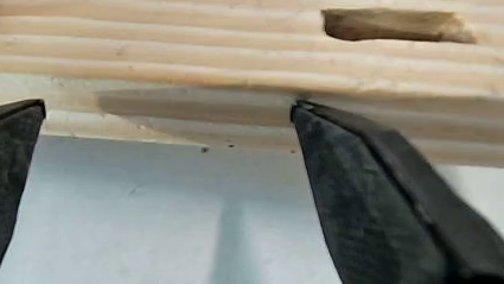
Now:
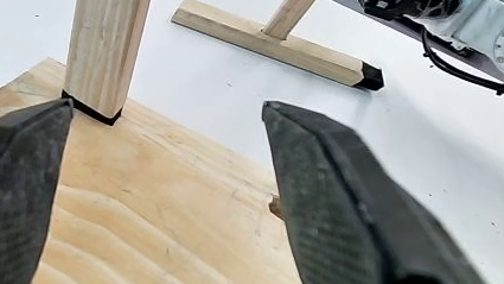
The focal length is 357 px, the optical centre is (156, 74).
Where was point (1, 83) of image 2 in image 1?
out of view
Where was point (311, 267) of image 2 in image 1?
on the gripper
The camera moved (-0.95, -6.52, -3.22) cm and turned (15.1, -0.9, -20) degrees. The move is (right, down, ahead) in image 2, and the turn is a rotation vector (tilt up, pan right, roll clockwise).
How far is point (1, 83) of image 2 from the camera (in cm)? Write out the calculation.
Same point in image 1: out of view, so can't triangulate
Depth: about 25.5 cm
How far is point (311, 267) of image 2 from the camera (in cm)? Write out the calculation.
Same point in image 1: it moves with the camera, so can't triangulate
Depth: about 7.1 cm
